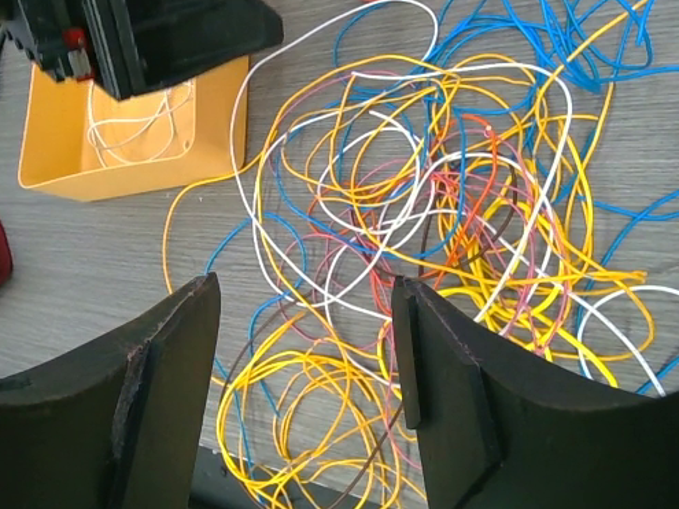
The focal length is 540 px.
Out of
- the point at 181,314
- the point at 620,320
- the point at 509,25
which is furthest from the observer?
the point at 509,25

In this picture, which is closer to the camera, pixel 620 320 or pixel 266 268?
pixel 620 320

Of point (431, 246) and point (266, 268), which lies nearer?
point (431, 246)

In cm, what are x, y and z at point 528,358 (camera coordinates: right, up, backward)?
(3.1, -1.7, -9.1)

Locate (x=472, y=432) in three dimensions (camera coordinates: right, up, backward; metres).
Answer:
(0.020, -0.027, -0.084)

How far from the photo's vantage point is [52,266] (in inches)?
18.23

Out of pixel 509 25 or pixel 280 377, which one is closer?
pixel 509 25

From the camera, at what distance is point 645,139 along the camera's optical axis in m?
0.277

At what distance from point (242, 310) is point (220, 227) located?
0.065 m

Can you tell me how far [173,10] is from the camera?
0.626ft

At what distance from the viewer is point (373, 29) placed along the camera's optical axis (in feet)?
1.162

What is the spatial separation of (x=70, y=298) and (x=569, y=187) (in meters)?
0.392

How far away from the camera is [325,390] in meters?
0.333

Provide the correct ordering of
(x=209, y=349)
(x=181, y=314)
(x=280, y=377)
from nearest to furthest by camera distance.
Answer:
(x=181, y=314)
(x=209, y=349)
(x=280, y=377)

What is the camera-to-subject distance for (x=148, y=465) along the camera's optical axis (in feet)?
0.294

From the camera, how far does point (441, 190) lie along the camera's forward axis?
0.316 metres

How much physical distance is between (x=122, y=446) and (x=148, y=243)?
360 millimetres

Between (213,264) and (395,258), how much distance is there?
14.1 centimetres

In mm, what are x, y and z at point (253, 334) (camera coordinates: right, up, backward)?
(-58, -53, -362)

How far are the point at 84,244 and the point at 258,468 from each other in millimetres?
243

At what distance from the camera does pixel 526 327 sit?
0.925 feet

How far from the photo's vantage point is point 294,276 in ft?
1.165

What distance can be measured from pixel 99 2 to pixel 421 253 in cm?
21.2
